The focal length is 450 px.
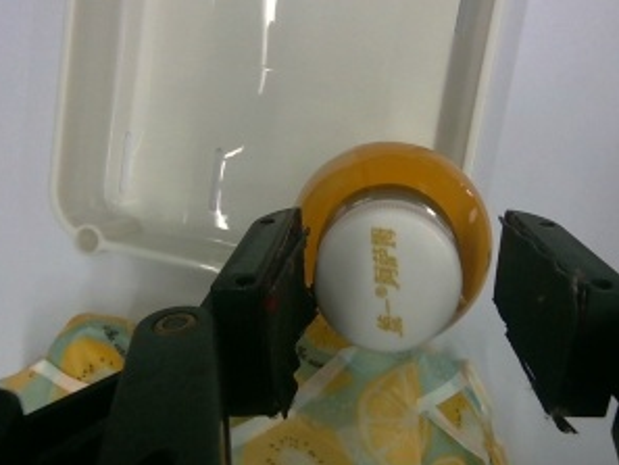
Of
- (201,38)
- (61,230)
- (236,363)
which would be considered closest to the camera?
(236,363)

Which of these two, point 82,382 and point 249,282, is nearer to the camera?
point 249,282

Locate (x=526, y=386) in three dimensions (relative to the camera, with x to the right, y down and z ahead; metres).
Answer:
(0.125, 0.089, 0.249)

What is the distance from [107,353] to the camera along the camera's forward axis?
0.769 ft

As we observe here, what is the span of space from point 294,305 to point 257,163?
0.176 meters

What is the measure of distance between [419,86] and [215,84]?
112 millimetres

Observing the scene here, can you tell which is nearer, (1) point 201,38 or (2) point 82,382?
(2) point 82,382

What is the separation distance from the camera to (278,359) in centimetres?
8.1

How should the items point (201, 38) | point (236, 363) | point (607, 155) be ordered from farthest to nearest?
point (201, 38)
point (607, 155)
point (236, 363)

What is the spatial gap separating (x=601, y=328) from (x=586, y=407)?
0.052 feet

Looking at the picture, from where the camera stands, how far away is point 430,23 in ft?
0.761

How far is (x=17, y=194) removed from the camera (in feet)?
0.963

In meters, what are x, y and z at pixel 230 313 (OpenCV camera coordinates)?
(-0.013, 0.013, 0.077)

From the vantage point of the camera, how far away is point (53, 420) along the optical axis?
0.218ft

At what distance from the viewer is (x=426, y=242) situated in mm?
89

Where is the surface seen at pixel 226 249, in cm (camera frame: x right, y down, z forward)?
(-4.6, 0.9, 26.3)

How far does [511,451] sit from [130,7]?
33.3 cm

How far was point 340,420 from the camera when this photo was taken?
0.196m

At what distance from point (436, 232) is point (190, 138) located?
20.4 cm

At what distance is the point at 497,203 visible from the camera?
0.238 m

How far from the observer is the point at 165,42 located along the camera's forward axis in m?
0.260
